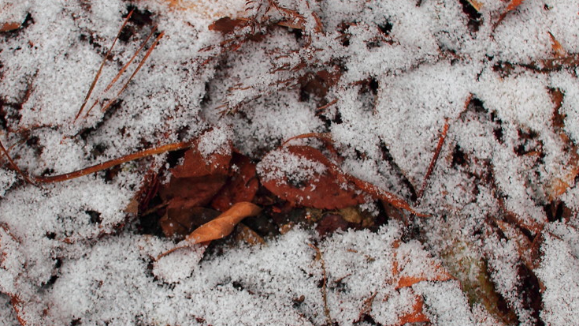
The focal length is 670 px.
**dist the dry leaf @ (222, 222) to the reddish brown leaf @ (321, 181)?
(A) 0.9 in
(B) 1.9 in**
B

**Length of the straight line joining the spot at pixel (339, 67) and the spot at pixel (453, 184)?
(A) 1.5 in
(B) 2.8 in**
B

**If I drew a straight line from the spot at pixel (324, 152) to the spot at pixel (205, 103), how long would it be?
(A) 2.3 in
(B) 0.8 in
(C) 0.4 in
(D) 1.3 in**
A

**What's the depth of the reddish brown leaf @ (321, 181) in this frame?
(A) 11.7 in
(B) 20.3 in**
A

**Distance of the spot at pixel (453, 184) from the lens?
(A) 7.6 in
(B) 11.7 in
(C) 17.9 in**
B

**How far does the dry leaf @ (222, 222) lie from the point of view of this shot?
(A) 11.6 in
(B) 6.2 in
(C) 1.8 in
(D) 3.3 in**
A

**From this vantage point, how far off is the spot at pixel (339, 67)?
(A) 21.0 in
(B) 11.9 in**
B

